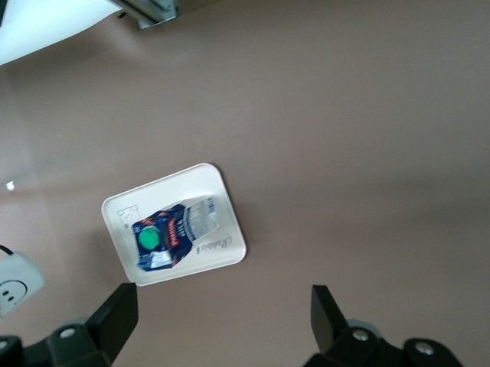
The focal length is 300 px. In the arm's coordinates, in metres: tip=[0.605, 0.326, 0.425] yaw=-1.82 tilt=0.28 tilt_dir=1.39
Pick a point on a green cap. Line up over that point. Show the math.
Green cap: at (148, 237)
Where the gripper would land: (299, 186)
Offset right in the image ≈ -0.201 m
Offset up in the image ≈ -0.054 m
Image right, in the arm's axes = (cos(yaw), sin(yaw)) = (cos(-1.82), sin(-1.82)) = (-0.247, -0.969)
Image up, in the arm's axes = (-sin(yaw), cos(yaw)) = (0.969, -0.247)
Move = offset right * image right + offset up * image up = -0.201 * (-0.247, -0.969) + (-0.054) * (0.969, -0.247) = (-0.003, 0.208) m
New position = tip + move = (0.605, 0.326) + (-0.003, 0.208) = (0.602, 0.534) m
Distance to move = sqrt((-0.003)^2 + 0.208^2) = 0.208 m
Lined up already (within 0.02 m)? 0.208 >= 0.02, so no
